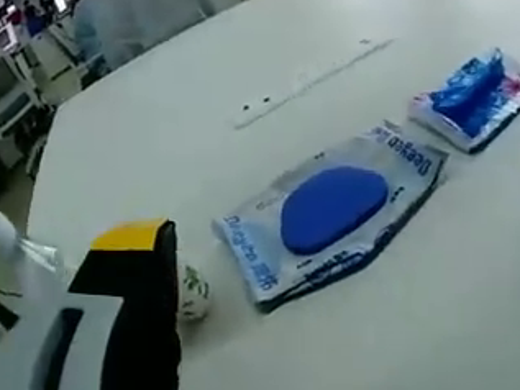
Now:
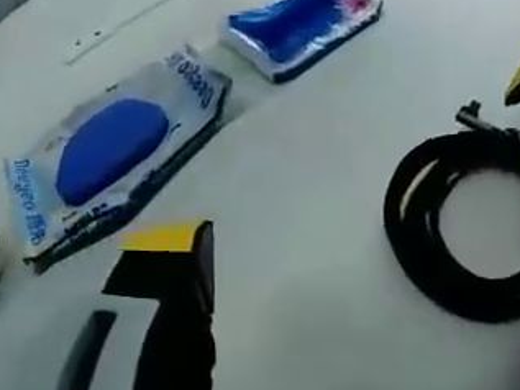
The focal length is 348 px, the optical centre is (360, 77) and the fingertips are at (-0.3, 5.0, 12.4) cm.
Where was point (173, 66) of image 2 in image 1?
[381, 140]
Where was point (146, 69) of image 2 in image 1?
[351, 141]
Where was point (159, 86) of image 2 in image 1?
[372, 156]
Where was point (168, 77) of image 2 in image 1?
[379, 150]
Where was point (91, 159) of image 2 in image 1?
[317, 216]
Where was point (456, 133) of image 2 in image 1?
out of view
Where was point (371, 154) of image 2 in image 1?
out of view
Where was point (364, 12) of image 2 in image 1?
out of view
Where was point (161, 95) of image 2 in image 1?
[377, 164]
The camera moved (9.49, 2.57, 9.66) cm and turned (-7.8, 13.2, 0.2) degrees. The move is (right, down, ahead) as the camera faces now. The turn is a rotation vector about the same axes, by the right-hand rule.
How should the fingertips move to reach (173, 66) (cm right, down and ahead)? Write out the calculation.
In image 1: (381, 140)
Lens distortion: too large to triangulate
Depth ≈ 26.3 cm
Right of the camera ≈ -15.8 cm
Down from the camera ≈ -0.9 cm
Offset = (right, down, depth) − fingertips = (-15.8, -0.9, 26.3) − (-0.3, 5.0, 12.4) = (-15.5, -5.9, 13.9) cm
If I closed now, would that point be between the fingertips? no
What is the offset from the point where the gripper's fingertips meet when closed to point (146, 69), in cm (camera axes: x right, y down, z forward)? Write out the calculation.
In image 1: (351, 141)
Lens distortion: too large to triangulate
Depth ≈ 26.5 cm
Right of the camera ≈ -18.9 cm
Down from the camera ≈ -0.7 cm
Offset = (right, down, depth) − fingertips = (-18.9, -0.7, 26.5) − (-0.3, 5.0, 12.4) = (-18.6, -5.7, 14.1) cm
If I closed now, would that point be between the fingertips? no
